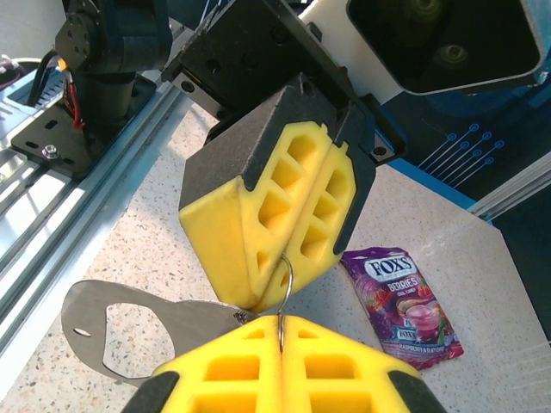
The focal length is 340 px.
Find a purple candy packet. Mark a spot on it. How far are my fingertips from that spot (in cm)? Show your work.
Where the fingertips would meet: pixel (281, 335), depth ≈ 9.3 cm
Purple candy packet: pixel (410, 323), depth ≈ 39.6 cm
Ahead = object depth - fingertip depth = 39.6 - 9.3 = 30.3 cm
Right of the fingertips ≈ 15.6 cm
Down from the fingertips ≈ 9.9 cm
Straight-line distance = sqrt(ahead^2 + right^2 + down^2) = sqrt(30.3^2 + 15.6^2 + 9.9^2) = 35.5 cm
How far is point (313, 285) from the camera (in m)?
0.400
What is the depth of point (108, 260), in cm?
30.0
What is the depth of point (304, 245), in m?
0.118
